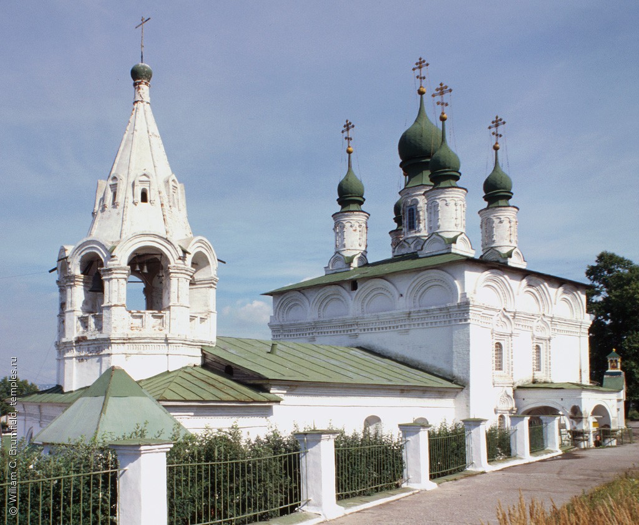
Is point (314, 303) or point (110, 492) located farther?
point (314, 303)

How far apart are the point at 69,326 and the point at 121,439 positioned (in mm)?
6304

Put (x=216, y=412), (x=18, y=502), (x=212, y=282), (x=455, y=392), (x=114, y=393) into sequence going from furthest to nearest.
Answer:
(x=455, y=392), (x=212, y=282), (x=216, y=412), (x=114, y=393), (x=18, y=502)

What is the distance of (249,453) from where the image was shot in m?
7.91

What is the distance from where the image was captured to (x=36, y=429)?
40.0 ft

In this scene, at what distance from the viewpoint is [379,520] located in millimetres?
7902

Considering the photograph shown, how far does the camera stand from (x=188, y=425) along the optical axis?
1048cm

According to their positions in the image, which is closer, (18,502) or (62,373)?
(18,502)

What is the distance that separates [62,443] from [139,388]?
1.09 metres

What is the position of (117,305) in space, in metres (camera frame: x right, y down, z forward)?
(-3.40, 0.73, 11.48)

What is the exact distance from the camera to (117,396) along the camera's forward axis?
7.87 m

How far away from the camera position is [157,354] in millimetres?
11727

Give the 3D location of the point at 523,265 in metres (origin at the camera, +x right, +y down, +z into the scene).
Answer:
(6.88, 0.12, 22.98)

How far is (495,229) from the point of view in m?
23.3

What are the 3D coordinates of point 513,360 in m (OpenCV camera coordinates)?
(5.24, 2.65, 18.42)

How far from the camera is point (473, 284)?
1745 cm

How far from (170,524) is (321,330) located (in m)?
13.8

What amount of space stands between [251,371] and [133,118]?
5.36 metres

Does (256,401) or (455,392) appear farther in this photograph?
(455,392)

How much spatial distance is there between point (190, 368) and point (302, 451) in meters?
4.22

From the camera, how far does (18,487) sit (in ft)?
18.6

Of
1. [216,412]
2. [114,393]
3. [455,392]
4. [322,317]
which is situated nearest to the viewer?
[114,393]

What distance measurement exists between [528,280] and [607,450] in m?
4.92
